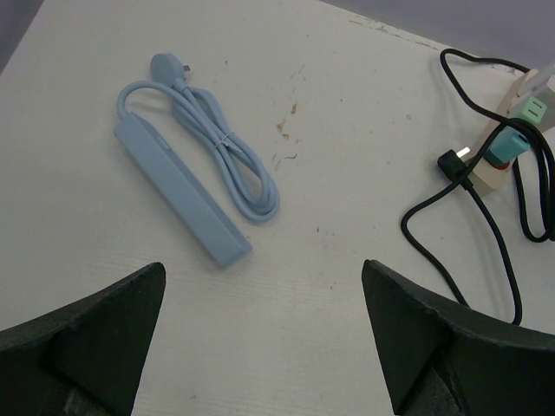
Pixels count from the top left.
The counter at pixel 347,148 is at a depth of 41.4 centimetres.
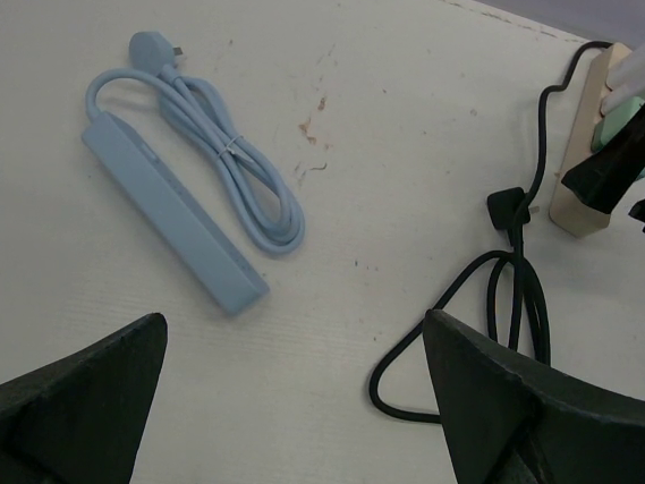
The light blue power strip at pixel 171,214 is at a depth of 31.5 centimetres.
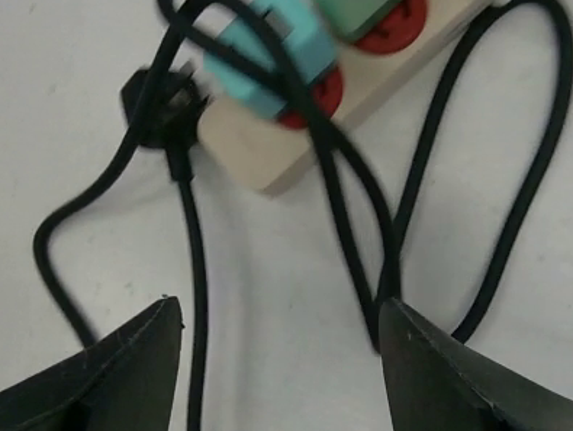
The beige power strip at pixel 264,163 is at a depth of 24.9 centimetres.
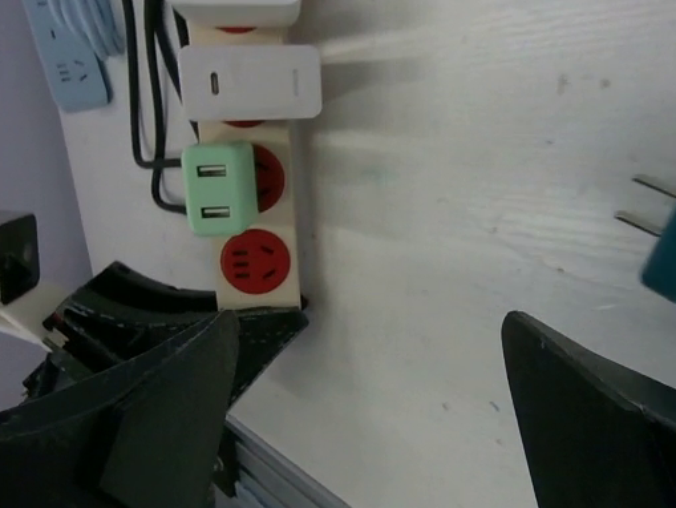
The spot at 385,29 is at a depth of 23.3 centimetres.
